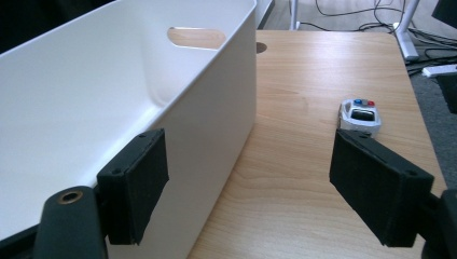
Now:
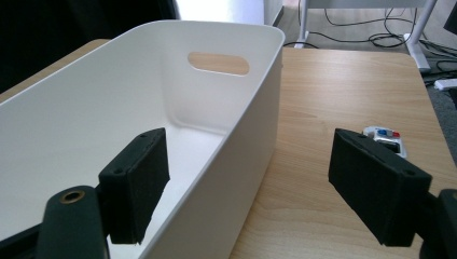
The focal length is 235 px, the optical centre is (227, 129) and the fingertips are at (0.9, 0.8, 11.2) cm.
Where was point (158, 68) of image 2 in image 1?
[139, 45]
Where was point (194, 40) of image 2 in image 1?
[172, 14]
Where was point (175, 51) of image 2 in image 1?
[154, 27]
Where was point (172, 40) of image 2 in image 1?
[151, 14]
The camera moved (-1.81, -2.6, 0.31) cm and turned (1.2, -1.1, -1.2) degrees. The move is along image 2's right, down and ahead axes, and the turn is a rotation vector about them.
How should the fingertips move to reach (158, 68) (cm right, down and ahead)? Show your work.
In image 1: (139, 45)
Lens distortion: small
With the camera's turn undone = (139, 45) rotated by (-1.2, 1.1, 1.2) degrees = (146, 49)
Disparity in y = 49 - 68 = -19 px
Pixels from centre = 49 - 129 = -80 px
Depth = (focal length · move down - pixels from centre · move ahead) / disparity = (235 · (-2.6) - (-80) · 0.31) / (-19) = (-611 - (-24.8)) / (-19) = -586.2 / (-19) = 30.9 cm
Right of the camera = (x - centre x) · depth / focal length = (158 - 227) · 30.9 / 235 = -9.1 cm
Down from the camera = (y - centre y) · depth / focal length = (68 - 129) · 30.9 / 235 = -8.0 cm
From the fingertips = (right, down, depth) - fingertips = (-9.1, -8.0, 30.9) - (0.9, 0.8, 11.2) = (-10.0, -8.8, 19.7) cm
Is that point where the fingertips would close? no
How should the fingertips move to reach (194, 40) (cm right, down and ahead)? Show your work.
In image 1: (172, 14)
Lens distortion: small
With the camera's turn undone = (172, 14) rotated by (-1.2, 1.1, 1.2) degrees = (180, 19)
Disparity in y = 19 - 40 = -21 px
Pixels from centre = 19 - 129 = -110 px
Depth = (focal length · move down - pixels from centre · move ahead) / disparity = (235 · (-2.6) - (-110) · 0.31) / (-21) = (-611 - (-34.1)) / (-21) = -576.9 / (-21) = 27.5 cm
Right of the camera = (x - centre x) · depth / focal length = (194 - 227) · 27.5 / 235 = -3.9 cm
Down from the camera = (y - centre y) · depth / focal length = (40 - 129) · 27.5 / 235 = -10.4 cm
From the fingertips = (right, down, depth) - fingertips = (-3.9, -10.4, 27.5) - (0.9, 0.8, 11.2) = (-4.8, -11.2, 16.3) cm
Is that point where the fingertips would close? no
